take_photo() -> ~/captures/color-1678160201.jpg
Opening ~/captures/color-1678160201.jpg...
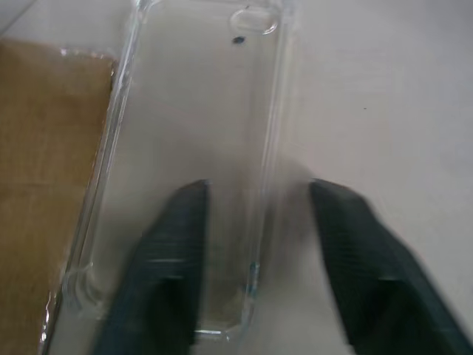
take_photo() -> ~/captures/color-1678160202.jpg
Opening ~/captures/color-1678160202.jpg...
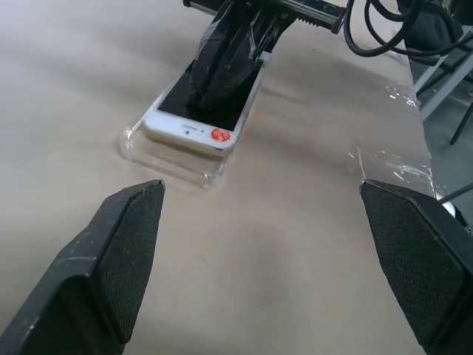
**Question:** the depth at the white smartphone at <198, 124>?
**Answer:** Roughly 6.8 in.

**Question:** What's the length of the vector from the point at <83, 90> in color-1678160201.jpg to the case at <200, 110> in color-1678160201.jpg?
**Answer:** Roughly 1.7 in.

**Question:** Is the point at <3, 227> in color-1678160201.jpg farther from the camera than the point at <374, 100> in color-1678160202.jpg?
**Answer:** No.

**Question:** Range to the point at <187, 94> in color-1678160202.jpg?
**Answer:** Roughly 7.3 in.

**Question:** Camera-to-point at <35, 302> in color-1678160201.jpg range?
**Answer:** Roughly 3.5 in.

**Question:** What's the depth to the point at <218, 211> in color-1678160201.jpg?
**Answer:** Roughly 3.9 in.

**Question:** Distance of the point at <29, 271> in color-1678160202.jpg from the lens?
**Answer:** Roughly 4.2 in.

